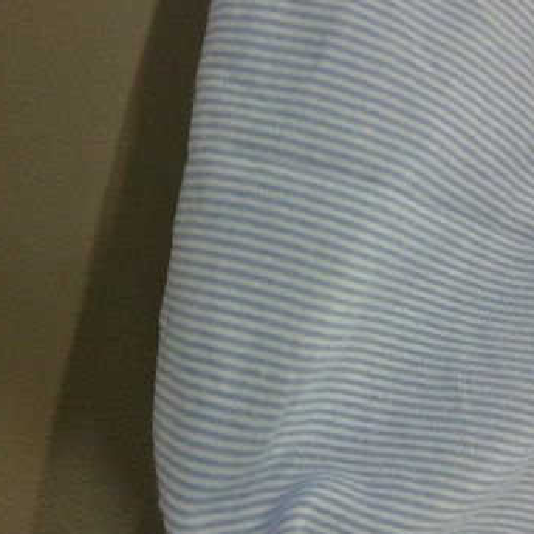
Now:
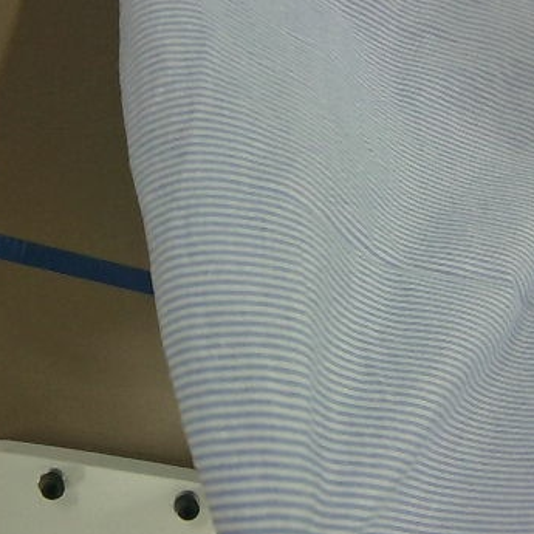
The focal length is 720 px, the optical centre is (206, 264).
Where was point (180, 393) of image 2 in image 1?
moved
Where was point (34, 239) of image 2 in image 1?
out of view
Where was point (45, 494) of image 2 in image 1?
out of view
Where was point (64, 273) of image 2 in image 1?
out of view
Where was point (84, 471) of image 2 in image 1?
out of view
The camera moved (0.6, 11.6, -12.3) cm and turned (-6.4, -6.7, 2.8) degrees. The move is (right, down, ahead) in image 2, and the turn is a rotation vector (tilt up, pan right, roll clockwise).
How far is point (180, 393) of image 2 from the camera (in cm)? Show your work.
Same point in image 1: it moved, so can't triangulate
Depth by eye ≈ 17.4 cm
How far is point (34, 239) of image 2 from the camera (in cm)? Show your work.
Same point in image 1: out of view, so can't triangulate
Depth by eye ≈ 29.7 cm
